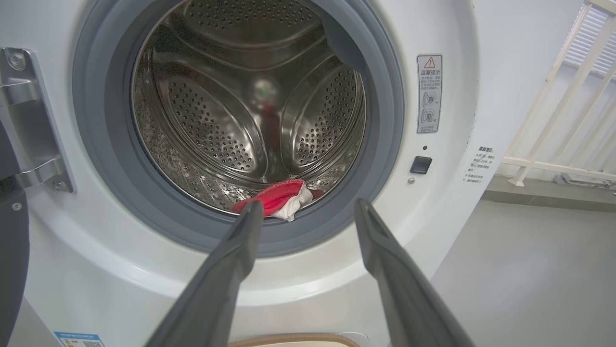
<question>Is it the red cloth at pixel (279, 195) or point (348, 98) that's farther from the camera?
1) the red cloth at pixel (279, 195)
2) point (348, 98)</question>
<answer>2)</answer>
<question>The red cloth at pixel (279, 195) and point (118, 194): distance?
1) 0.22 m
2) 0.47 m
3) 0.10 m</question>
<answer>1)</answer>
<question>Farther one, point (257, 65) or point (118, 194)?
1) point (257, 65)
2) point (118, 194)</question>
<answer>1)</answer>
